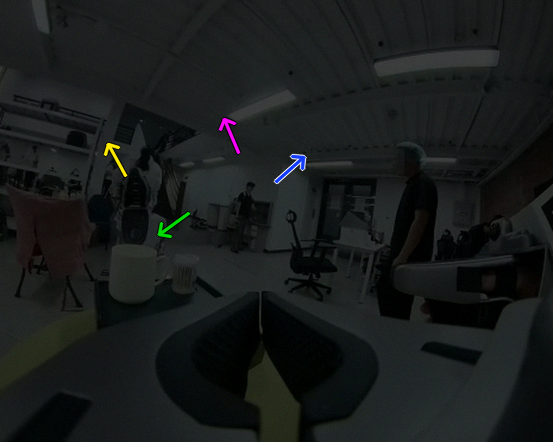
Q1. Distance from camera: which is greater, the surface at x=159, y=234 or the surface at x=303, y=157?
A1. the surface at x=303, y=157

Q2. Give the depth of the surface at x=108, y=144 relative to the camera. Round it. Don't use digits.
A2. two hundred thirty-five centimetres

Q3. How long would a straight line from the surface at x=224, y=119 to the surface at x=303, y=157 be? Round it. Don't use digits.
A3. two hundred fifty-eight centimetres

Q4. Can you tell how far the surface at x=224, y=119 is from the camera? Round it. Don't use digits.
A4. three hundred seventy-six centimetres

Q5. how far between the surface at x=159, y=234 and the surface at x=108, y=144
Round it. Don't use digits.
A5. two hundred eight centimetres

